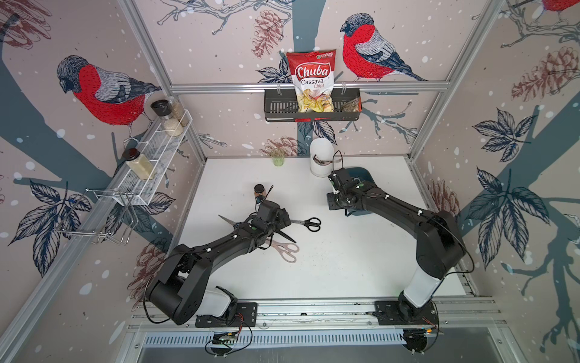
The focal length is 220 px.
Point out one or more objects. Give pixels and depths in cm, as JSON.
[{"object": "pink kitchen scissors", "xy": [286, 250], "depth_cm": 89.4}, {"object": "black scissors", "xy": [313, 223], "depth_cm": 96.5}, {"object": "green glass cup", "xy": [278, 161], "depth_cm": 114.7}, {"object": "black-lid spice jar on shelf", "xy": [172, 127], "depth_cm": 84.0}, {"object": "glass jar behind on shelf", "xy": [183, 118], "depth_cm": 88.0}, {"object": "yellow spice jar on shelf", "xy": [140, 165], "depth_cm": 67.5}]
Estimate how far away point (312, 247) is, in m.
0.898
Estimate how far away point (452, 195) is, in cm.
96.0
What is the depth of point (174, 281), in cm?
45.5
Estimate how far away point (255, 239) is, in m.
0.630
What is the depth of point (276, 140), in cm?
121.0
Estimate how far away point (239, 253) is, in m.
0.583
